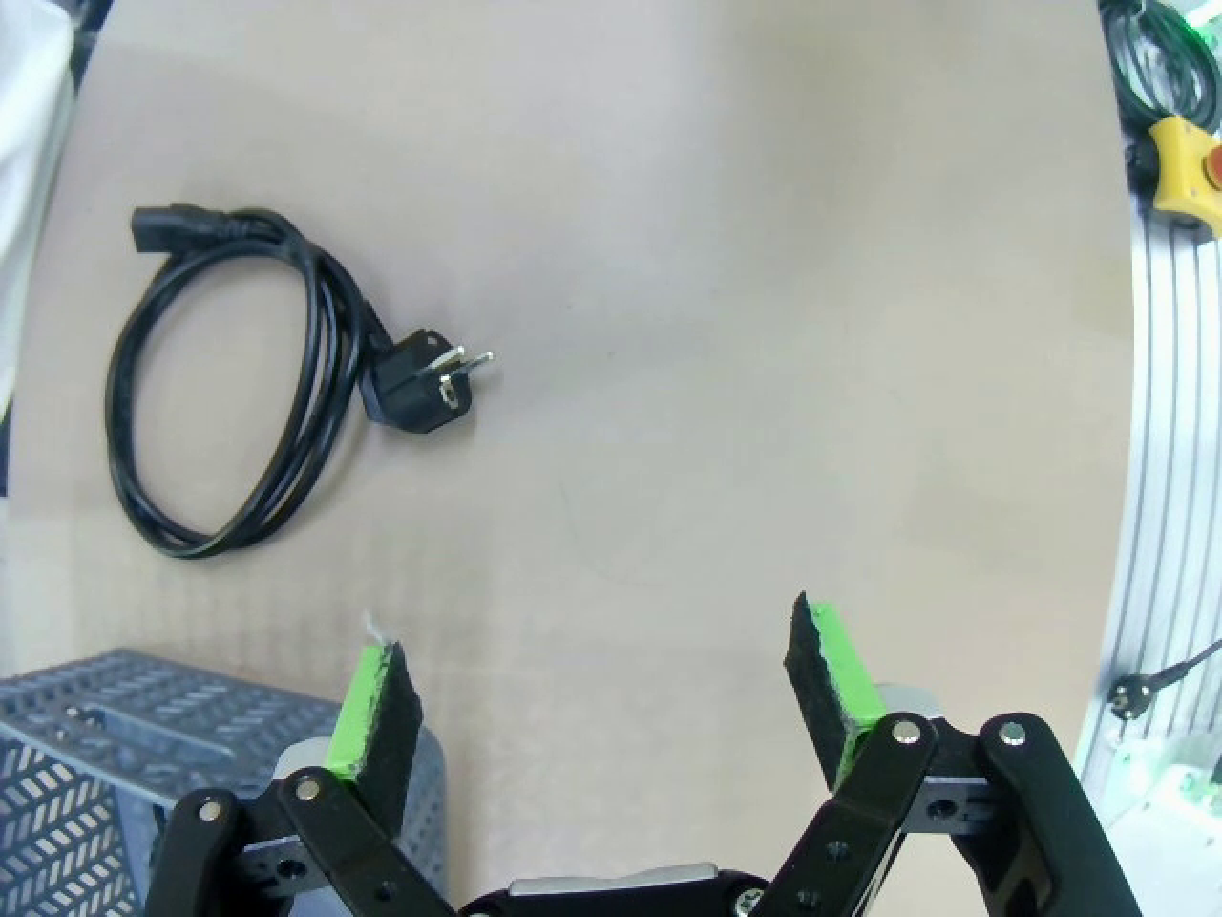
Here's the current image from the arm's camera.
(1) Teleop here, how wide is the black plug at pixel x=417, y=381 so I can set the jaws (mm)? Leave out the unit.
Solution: 43
